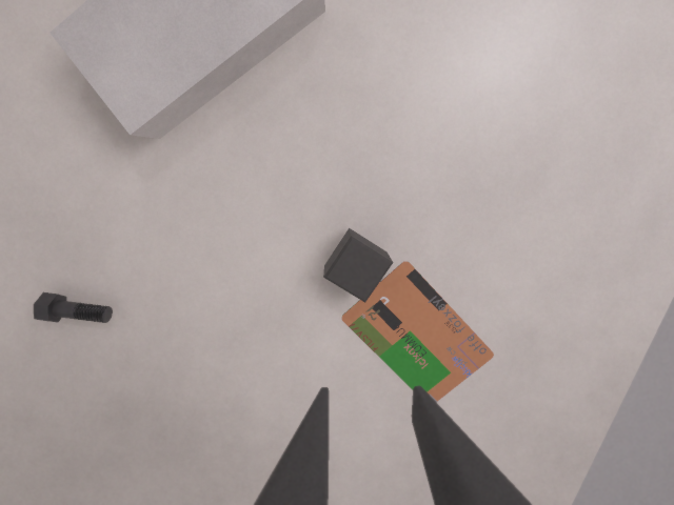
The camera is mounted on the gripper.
the bolt seen at (68,308) distance to camera:
21.7 cm
the card seen at (417,332) distance to camera:
23.4 cm
the card seen at (417,332) to point (369,199) dist:
8.8 cm
the cube seen at (357,265) z distance from camera:
19.7 cm
point (575,282) / the cube seen at (357,265) distance:
13.7 cm
